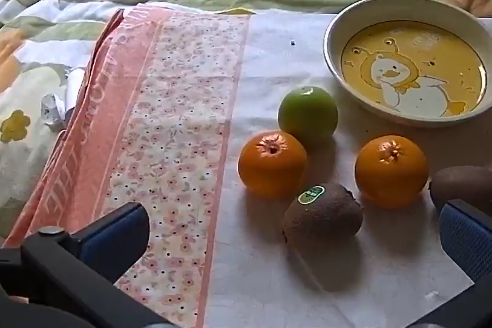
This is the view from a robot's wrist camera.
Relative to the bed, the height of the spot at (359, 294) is 0 in.
